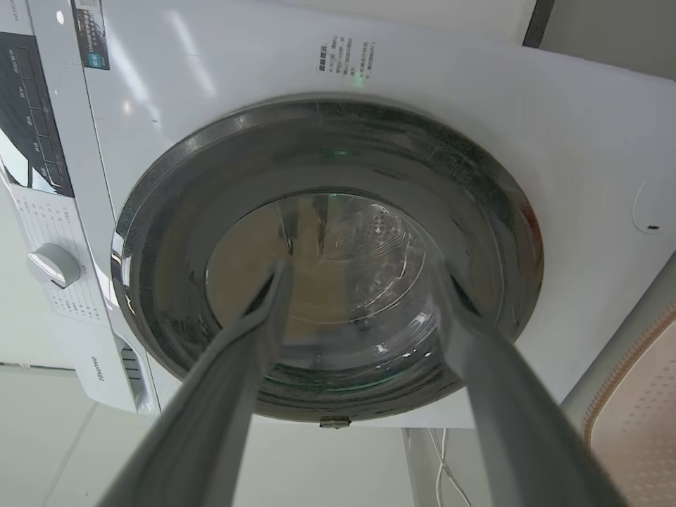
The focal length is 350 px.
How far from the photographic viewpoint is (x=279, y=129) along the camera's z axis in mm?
303

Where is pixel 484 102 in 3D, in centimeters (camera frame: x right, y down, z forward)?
(14.2, -14.8, 33.2)

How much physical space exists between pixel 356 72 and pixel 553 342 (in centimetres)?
48.0

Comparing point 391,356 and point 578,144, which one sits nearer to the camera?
point 578,144

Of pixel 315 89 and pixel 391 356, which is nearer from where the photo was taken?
pixel 315 89

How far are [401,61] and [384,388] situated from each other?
441 millimetres

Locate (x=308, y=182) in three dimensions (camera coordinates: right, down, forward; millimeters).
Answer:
(-29, -68, 336)

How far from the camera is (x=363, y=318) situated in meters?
0.528

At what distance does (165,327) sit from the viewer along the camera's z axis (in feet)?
1.389

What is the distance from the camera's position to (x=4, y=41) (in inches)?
12.91

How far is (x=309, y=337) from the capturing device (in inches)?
21.36

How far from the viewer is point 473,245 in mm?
374

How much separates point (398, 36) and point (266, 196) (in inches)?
7.41

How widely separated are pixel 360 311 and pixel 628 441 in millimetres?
379

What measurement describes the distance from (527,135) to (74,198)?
0.493 meters

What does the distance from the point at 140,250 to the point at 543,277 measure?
45.2cm

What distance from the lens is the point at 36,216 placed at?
16.34 inches

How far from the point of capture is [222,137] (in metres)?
0.306

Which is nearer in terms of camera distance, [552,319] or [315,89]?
[315,89]

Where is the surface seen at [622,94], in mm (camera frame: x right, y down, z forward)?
(288, -162, 330)

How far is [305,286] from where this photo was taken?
1.599ft
